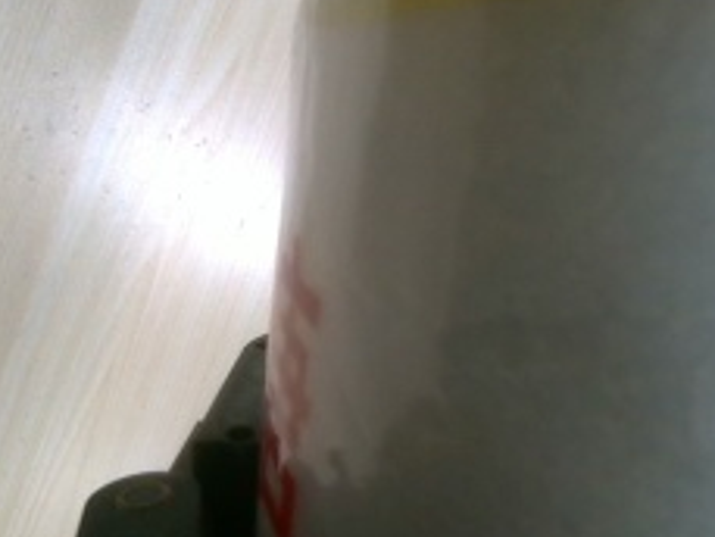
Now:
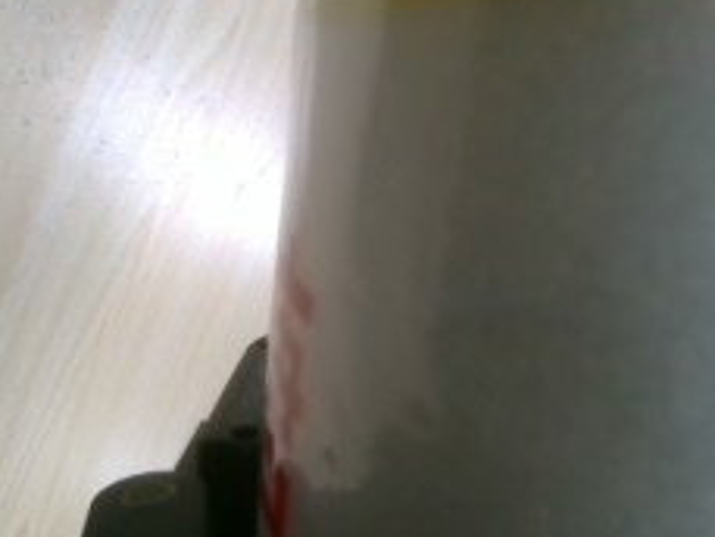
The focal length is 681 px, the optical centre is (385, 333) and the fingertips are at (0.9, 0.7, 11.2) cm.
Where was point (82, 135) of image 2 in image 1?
[86, 186]
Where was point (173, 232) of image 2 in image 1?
[176, 273]
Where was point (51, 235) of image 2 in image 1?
[57, 285]
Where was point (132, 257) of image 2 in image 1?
[137, 301]
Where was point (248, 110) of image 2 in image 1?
[248, 148]
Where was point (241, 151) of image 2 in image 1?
[242, 188]
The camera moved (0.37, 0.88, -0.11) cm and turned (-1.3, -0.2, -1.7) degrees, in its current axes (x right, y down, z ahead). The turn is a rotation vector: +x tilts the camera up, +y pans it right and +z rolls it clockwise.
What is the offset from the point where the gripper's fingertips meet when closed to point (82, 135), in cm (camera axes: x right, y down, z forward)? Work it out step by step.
Match in image 1: (86, 186)
Lens distortion: small
With the camera's turn undone = (86, 186) rotated by (1.3, 0.2, 1.7) degrees = (92, 161)
Parallax in y = 161 - 135 = 26 px
Pixels from centre = 161 - 333 = -172 px
Depth = (focal length * move down - pixels from centre * move ahead) / parallax = (681 * 0.88 - (-172) * (-0.11)) / 26 = (599.28 - 18.92) / 26 = 580.36 / 26 = 22.3 cm
Right of the camera = (x - centre x) * depth / focal length = (82 - 385) * 22.3 / 681 = -9.9 cm
Down from the camera = (y - centre y) * depth / focal length = (135 - 333) * 22.3 / 681 = -6.5 cm
From the fingertips = (right, down, depth) - fingertips = (-9.9, -6.5, 22.3) - (0.9, 0.7, 11.2) = (-10.8, -7.2, 11.1) cm
Would the fingertips close on that exact spot? no
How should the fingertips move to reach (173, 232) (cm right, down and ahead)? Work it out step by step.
Match in image 1: (176, 273)
Lens distortion: small
With the camera's turn undone = (176, 273) rotated by (1.3, 0.2, 1.7) degrees = (180, 251)
Parallax in y = 251 - 232 = 19 px
Pixels from centre = 251 - 333 = -82 px
Depth = (focal length * move down - pixels from centre * move ahead) / parallax = (681 * 0.88 - (-82) * (-0.11)) / 19 = (599.28 - 9.02) / 19 = 590.26 / 19 = 31.1 cm
Right of the camera = (x - centre x) * depth / focal length = (173 - 385) * 31.1 / 681 = -9.7 cm
Down from the camera = (y - centre y) * depth / focal length = (232 - 333) * 31.1 / 681 = -4.6 cm
From the fingertips = (right, down, depth) - fingertips = (-9.7, -4.6, 31.1) - (0.9, 0.7, 11.2) = (-10.6, -5.3, 19.9) cm
Would the fingertips close on that exact spot? no
